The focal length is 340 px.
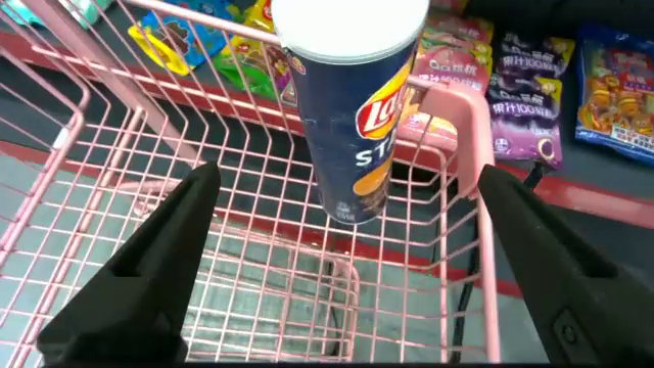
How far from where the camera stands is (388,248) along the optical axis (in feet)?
2.739

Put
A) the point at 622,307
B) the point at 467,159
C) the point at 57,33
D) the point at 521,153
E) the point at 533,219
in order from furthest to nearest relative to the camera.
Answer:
1. the point at 521,153
2. the point at 57,33
3. the point at 467,159
4. the point at 533,219
5. the point at 622,307

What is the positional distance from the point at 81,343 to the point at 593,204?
59.9 centimetres

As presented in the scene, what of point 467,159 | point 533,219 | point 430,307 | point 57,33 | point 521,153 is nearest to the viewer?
point 533,219

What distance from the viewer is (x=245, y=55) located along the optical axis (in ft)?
1.594

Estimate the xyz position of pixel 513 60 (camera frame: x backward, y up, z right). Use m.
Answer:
(-0.532, 0.210, 0.300)

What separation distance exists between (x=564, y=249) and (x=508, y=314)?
0.948 metres

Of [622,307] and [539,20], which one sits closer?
[622,307]

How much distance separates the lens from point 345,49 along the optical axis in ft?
0.424

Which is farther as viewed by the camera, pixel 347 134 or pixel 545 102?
pixel 545 102

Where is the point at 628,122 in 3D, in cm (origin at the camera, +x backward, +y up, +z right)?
(-47.3, 9.8, 43.2)

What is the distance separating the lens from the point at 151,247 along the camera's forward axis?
0.087 meters

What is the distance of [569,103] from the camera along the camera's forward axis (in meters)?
0.509

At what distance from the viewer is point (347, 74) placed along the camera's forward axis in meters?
0.137

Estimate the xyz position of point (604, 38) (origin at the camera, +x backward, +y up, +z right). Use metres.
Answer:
(-0.535, 0.248, 0.450)

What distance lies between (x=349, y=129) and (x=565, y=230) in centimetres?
10.7

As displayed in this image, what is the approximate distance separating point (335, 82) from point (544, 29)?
615 millimetres

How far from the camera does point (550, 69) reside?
52.3 centimetres

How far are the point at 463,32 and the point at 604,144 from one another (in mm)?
271

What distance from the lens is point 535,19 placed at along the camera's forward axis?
0.566 metres

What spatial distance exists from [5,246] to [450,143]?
51.7 centimetres

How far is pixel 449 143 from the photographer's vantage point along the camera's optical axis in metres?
0.469

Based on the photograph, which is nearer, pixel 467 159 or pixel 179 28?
pixel 467 159
